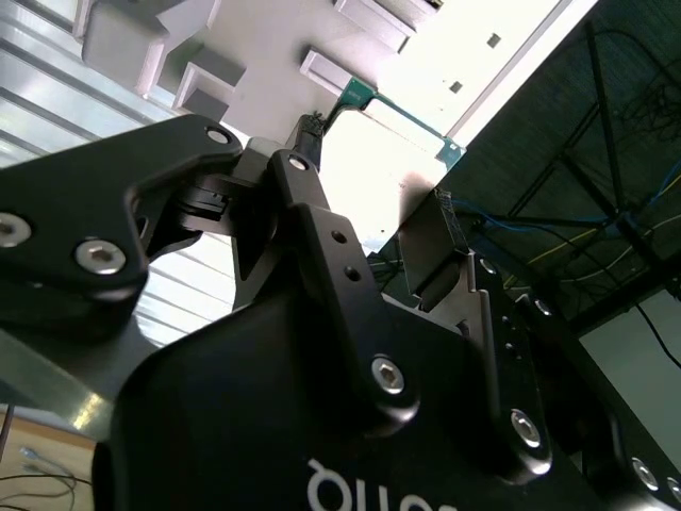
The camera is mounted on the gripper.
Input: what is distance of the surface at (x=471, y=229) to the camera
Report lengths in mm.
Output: Roughly 1394 millimeters.
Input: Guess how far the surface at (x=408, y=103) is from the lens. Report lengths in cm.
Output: Roughly 33.2 centimeters from the viewpoint.
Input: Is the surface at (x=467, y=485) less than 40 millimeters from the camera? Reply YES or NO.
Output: NO
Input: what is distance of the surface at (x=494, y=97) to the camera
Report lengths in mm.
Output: Somewhere near 325 millimeters.
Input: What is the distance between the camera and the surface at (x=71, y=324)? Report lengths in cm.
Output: It's about 6.0 centimeters away.
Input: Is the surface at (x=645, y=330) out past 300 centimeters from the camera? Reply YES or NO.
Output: NO
